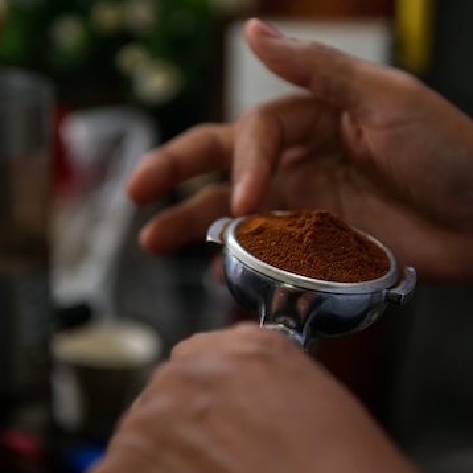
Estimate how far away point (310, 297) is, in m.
0.48
